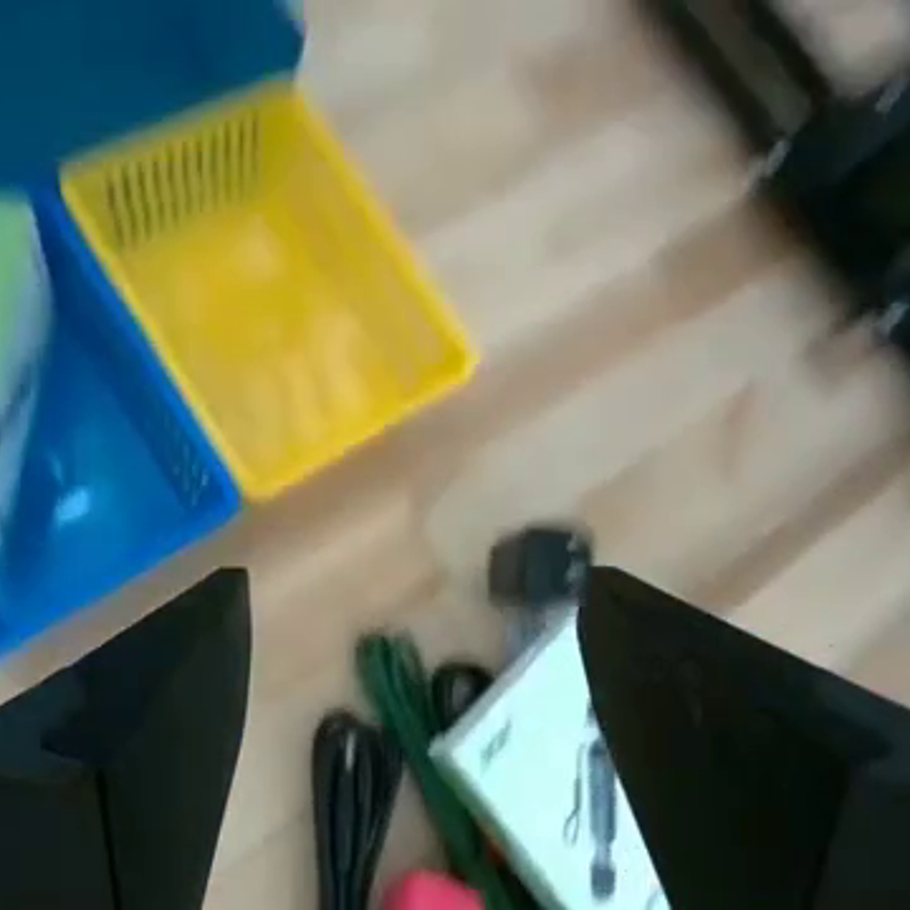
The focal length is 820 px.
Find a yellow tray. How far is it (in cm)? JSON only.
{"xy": [289, 312], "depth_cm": 39.6}
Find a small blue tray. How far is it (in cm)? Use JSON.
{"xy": [127, 491], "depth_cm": 35.7}
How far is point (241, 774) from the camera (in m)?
0.337
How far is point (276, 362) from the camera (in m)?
0.387
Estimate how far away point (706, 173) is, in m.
0.482
